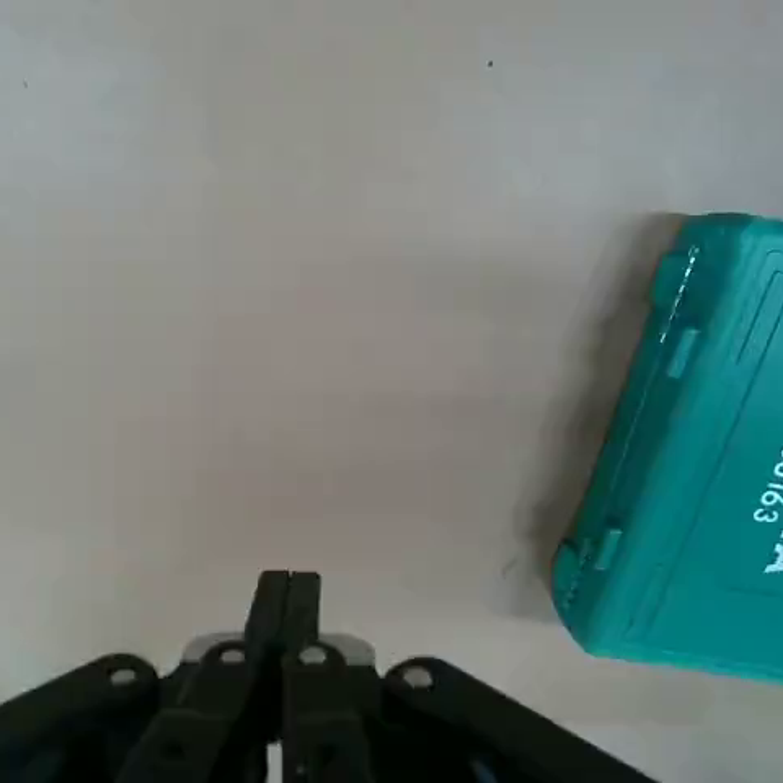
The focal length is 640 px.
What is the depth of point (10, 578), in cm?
50.8
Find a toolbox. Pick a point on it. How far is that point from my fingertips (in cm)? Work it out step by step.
Where the fingertips would meet: pixel (292, 606), depth ~ 15.6 cm
Toolbox: pixel (702, 555), depth ~ 47.1 cm
Forward = object depth - fingertip depth = 47.1 - 15.6 = 31.5 cm
Right of the fingertips ~ 29.1 cm
Down from the fingertips ~ 6.6 cm
Total distance = sqrt(forward**2 + right**2 + down**2) = sqrt(31.5**2 + 29.1**2 + 6.6**2) = 43.4 cm
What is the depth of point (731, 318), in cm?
42.1
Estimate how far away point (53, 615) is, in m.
0.523
